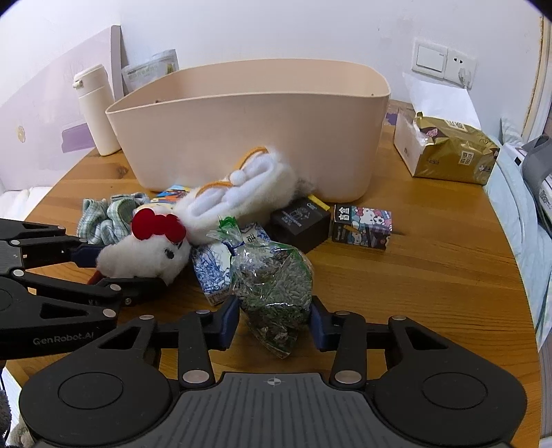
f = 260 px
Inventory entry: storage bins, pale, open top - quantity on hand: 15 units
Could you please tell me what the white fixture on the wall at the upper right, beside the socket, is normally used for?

Switching lights on and off.

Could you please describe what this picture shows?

A black gripper reaches over a wooden table holding a large pale bin, a plush toy, a crumpled patterned item and several other small objects, with a white wall behind.

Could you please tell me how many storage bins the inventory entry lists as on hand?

The inventory entry lists 15 units on hand.

Pixel x=66, y=186 is how far from the point at x=273, y=286?

Roughly 45.6 cm.

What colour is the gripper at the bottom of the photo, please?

Black.

